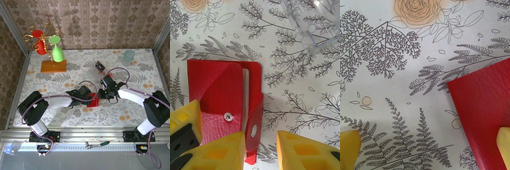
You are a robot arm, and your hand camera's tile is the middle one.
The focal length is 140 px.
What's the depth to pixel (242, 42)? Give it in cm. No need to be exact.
13 cm
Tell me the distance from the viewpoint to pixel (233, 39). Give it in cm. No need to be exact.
14 cm
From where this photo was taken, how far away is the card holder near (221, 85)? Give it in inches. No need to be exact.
5 in
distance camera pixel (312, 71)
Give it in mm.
114 mm
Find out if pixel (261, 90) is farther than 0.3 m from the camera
Nope
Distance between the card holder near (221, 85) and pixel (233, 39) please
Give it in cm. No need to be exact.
5 cm
